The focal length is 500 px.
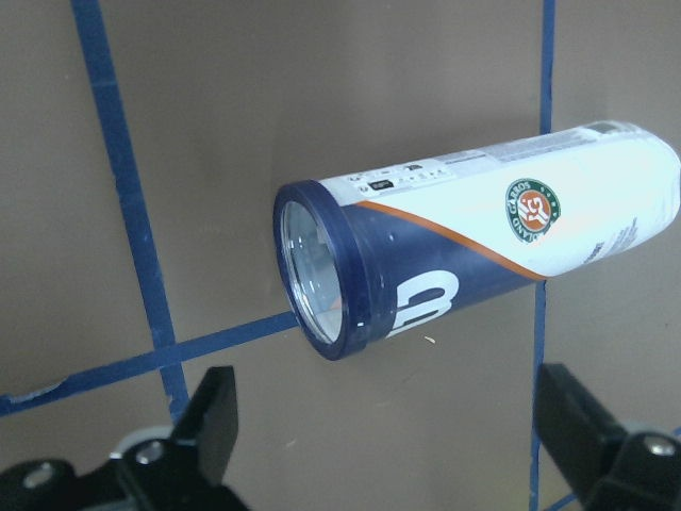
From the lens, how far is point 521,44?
286 mm

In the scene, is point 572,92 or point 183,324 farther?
point 572,92

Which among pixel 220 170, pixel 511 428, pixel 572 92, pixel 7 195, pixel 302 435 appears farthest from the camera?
pixel 511 428

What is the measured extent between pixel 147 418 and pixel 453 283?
160 millimetres

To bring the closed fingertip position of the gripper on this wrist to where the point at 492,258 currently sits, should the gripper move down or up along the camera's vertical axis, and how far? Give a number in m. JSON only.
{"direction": "up", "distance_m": 0.037}

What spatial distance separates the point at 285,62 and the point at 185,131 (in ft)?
0.183

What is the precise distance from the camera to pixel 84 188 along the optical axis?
0.205 meters

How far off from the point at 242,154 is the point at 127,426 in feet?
0.459

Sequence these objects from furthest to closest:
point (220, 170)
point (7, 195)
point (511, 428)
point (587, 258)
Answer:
point (511, 428)
point (587, 258)
point (220, 170)
point (7, 195)

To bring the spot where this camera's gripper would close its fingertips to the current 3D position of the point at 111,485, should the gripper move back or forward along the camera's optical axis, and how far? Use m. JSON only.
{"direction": "back", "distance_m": 0.064}

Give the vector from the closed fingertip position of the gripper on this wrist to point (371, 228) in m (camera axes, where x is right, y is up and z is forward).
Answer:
(-0.003, 0.048, 0.030)

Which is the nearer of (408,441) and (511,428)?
(408,441)

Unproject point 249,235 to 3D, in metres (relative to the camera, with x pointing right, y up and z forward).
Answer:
(-0.048, 0.009, 0.241)

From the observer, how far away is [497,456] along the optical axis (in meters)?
0.365

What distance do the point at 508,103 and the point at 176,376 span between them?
23.6cm

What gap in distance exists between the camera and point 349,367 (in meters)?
0.286

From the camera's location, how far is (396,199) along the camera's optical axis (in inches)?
7.84

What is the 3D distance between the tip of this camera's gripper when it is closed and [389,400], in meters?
0.156

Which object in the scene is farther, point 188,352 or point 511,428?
point 511,428

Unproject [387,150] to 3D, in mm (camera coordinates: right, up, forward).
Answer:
(20, 55, 264)

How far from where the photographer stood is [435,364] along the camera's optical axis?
315mm

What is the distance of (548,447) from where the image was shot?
0.134m

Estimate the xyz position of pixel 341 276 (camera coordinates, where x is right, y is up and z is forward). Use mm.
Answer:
(-3, -8, 184)

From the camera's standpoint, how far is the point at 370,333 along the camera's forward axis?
0.197 meters

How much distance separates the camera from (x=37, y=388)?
215mm

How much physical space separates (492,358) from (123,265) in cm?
23.8

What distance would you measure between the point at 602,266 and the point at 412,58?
0.219m
